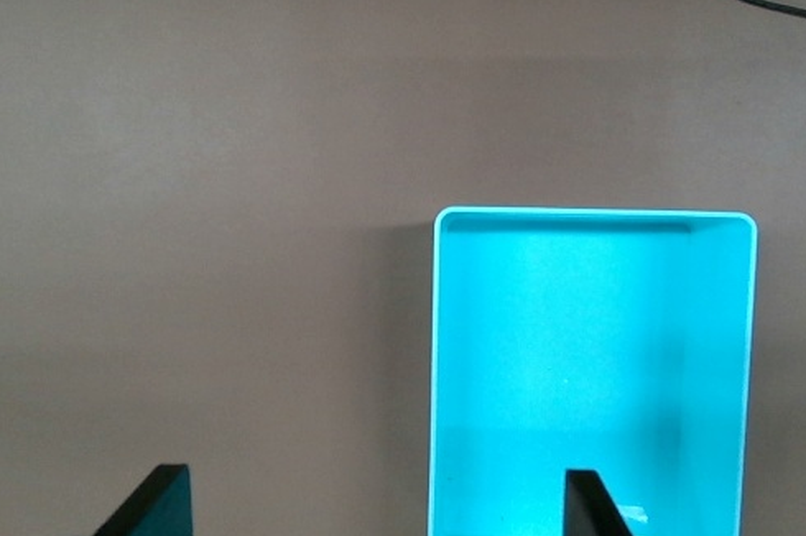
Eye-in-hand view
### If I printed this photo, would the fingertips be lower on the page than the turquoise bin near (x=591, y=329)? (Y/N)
Y

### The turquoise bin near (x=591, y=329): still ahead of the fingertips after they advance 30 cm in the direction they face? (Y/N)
Y

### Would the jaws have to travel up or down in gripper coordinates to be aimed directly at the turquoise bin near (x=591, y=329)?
down

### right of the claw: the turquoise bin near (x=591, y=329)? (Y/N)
Y

